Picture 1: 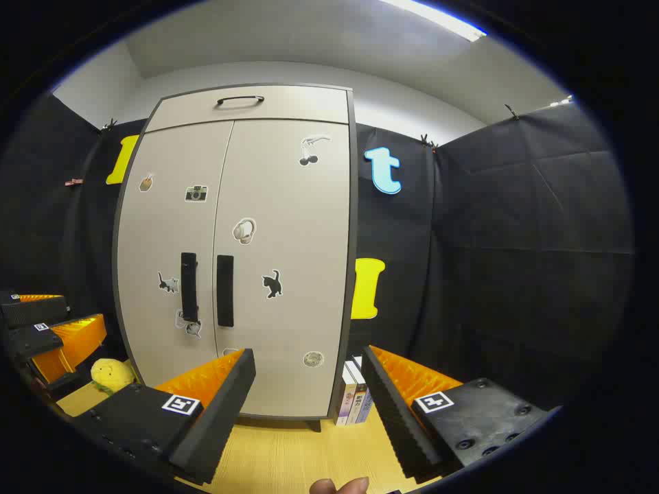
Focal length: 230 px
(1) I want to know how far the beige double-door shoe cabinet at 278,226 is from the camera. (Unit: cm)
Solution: 39.3 centimeters.
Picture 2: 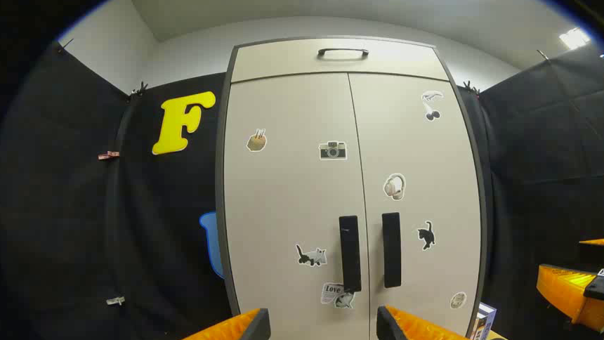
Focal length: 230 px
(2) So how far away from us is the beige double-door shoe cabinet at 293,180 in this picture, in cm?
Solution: 39.9 centimeters.
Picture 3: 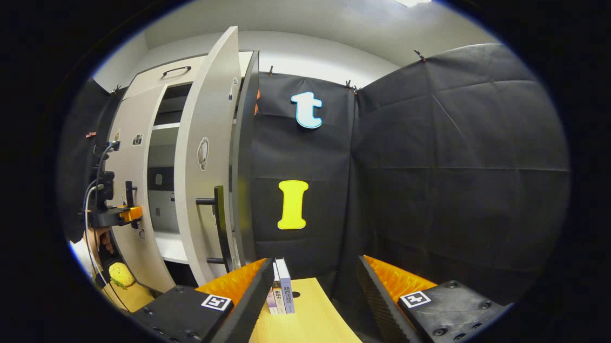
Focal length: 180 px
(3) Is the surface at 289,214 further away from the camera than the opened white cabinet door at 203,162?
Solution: Yes.
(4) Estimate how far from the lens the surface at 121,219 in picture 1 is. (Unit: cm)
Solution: 32.5 centimeters.
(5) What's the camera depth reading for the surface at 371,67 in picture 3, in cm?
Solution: 132.6 centimeters.
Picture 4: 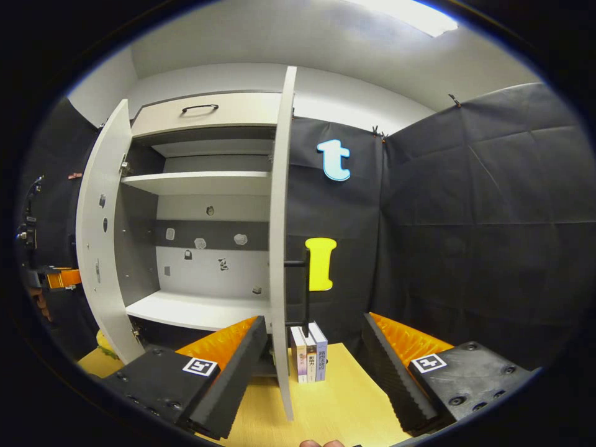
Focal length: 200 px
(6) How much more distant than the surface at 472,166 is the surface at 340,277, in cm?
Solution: 45.8 centimeters.
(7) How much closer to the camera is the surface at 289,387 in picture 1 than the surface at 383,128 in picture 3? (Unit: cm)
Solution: 39.4 centimeters.
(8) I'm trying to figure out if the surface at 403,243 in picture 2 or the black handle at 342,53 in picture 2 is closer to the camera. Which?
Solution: The surface at 403,243 in picture 2.
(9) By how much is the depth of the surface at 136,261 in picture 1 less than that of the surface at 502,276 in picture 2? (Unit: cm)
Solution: 23.0 centimeters.
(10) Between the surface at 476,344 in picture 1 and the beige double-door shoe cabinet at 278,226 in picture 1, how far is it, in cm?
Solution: 83.8 centimeters.
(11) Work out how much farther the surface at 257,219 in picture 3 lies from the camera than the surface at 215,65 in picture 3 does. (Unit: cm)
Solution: 66.7 centimeters.
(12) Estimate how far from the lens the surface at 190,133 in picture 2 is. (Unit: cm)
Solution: 84.7 centimeters.
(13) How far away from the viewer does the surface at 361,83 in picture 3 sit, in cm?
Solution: 119.5 centimeters.
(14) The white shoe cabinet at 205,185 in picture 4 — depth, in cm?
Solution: 53.5 centimeters.
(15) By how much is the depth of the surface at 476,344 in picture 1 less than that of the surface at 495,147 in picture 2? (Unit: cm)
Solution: 17.3 centimeters.
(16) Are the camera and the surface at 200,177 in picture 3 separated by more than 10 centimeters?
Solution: Yes.
